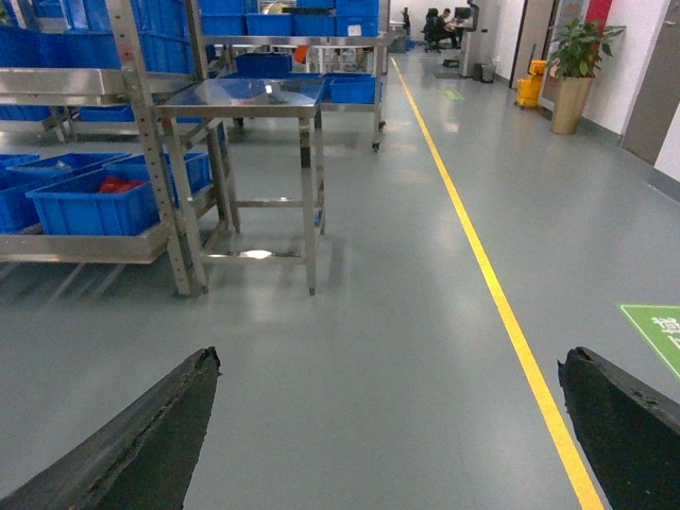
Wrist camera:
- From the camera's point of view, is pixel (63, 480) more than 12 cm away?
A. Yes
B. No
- B
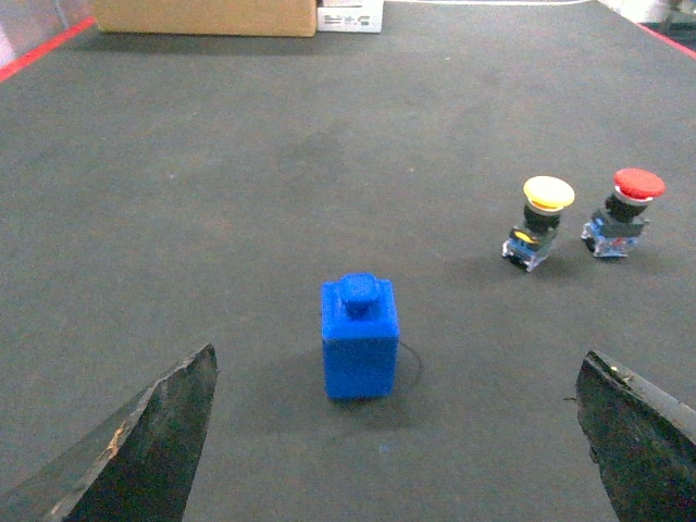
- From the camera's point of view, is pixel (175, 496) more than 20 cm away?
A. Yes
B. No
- B
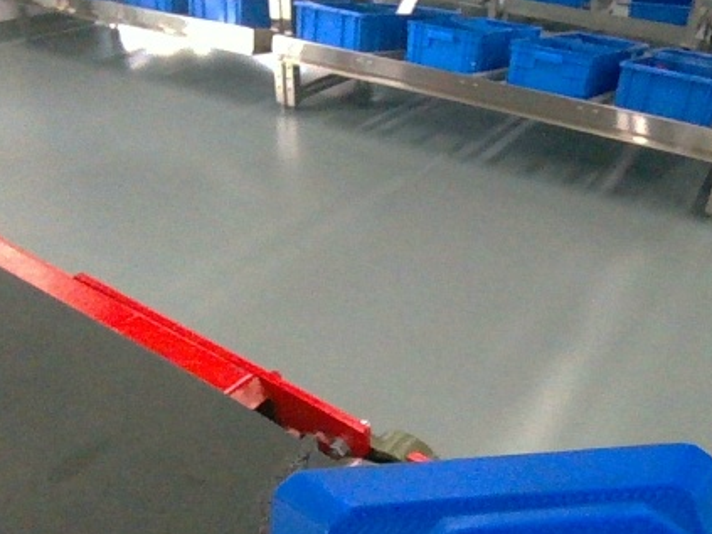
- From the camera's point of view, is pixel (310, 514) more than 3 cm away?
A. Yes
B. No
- A
